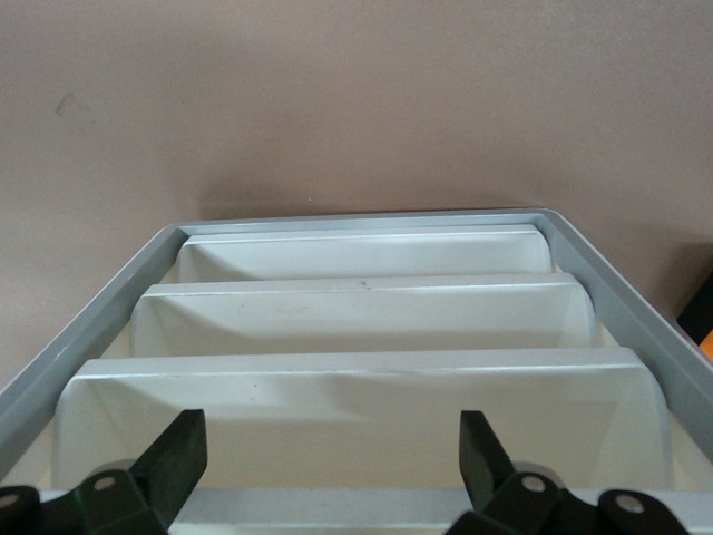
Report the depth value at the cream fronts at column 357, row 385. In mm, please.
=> 187 mm.
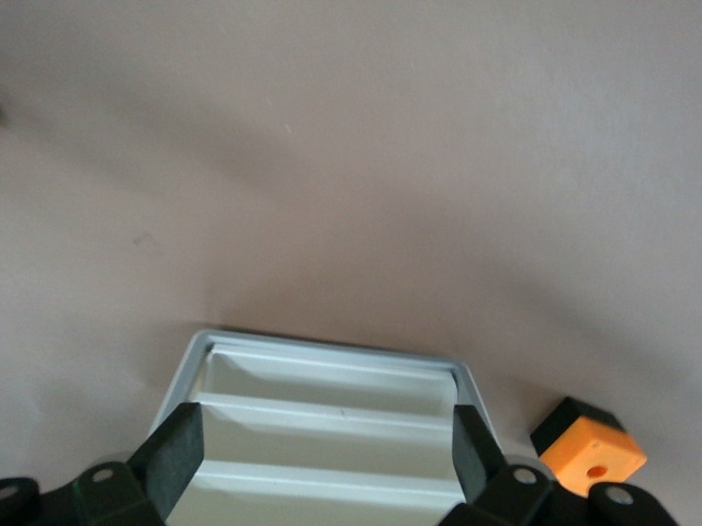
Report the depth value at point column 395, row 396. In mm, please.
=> 459 mm.
